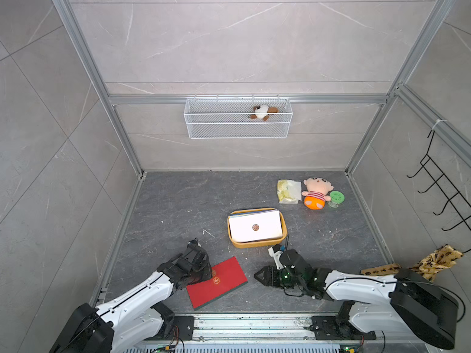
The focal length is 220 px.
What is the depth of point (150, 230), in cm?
99.3
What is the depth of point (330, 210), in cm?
106.7
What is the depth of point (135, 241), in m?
0.964
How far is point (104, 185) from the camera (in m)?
0.943
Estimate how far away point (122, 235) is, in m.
1.002
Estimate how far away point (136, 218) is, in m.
1.041
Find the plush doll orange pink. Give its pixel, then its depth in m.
(315, 196), 1.043 m
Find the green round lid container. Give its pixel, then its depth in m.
(337, 197), 1.049 m
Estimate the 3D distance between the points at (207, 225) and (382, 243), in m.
0.801
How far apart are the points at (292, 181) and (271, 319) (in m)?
0.640
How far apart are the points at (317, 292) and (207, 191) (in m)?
0.699
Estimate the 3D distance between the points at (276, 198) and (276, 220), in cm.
17.6
